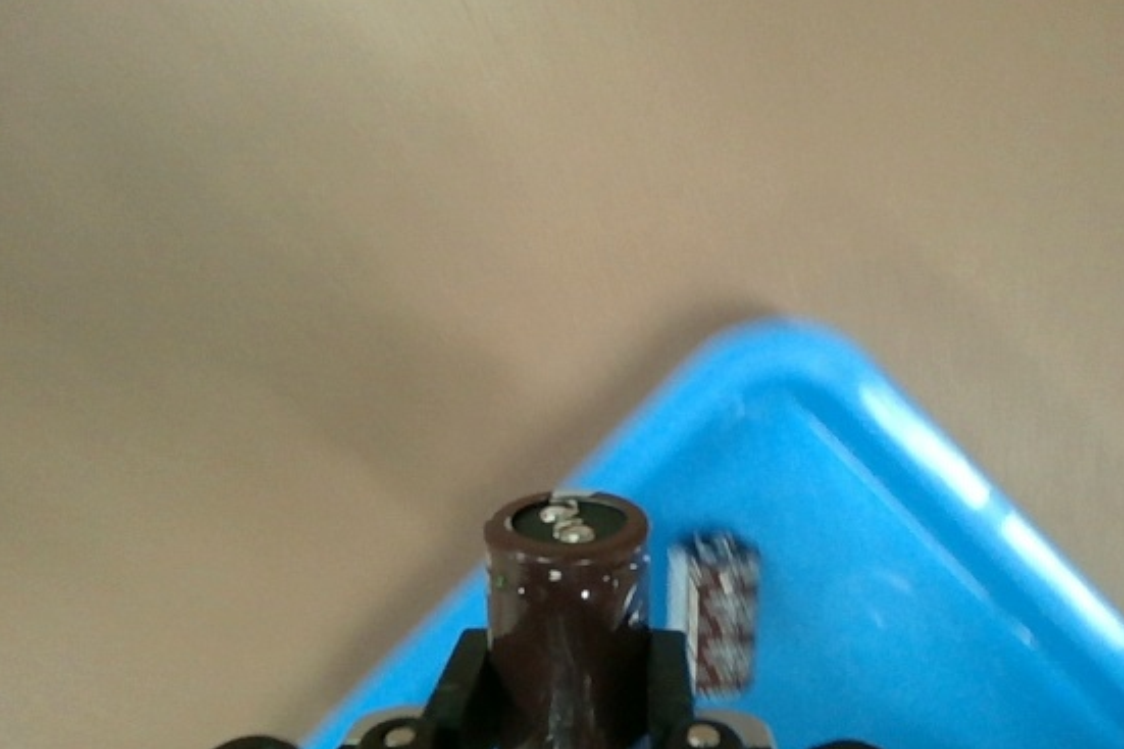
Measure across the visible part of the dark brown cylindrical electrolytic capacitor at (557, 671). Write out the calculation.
Actual size ≈ 2.6 cm
Endpoints: (497, 672), (642, 670)
Size in pixels = √((642 − 497)² + (672 − 670)²) = 145 px
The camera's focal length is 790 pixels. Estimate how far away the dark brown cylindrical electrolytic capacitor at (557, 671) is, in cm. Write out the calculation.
Distance = focal length × actual size ÷ size in pixels = 790 × 2.6 ÷ 145 = 14.2 cm
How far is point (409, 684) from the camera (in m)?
0.25
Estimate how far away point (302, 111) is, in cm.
26.1
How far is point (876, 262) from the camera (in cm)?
25.7
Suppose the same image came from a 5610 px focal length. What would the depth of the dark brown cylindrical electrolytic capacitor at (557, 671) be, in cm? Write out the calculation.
Distance = focal length × actual size ÷ size in pixels = 5610 × 2.6 ÷ 145 = 100.6 cm
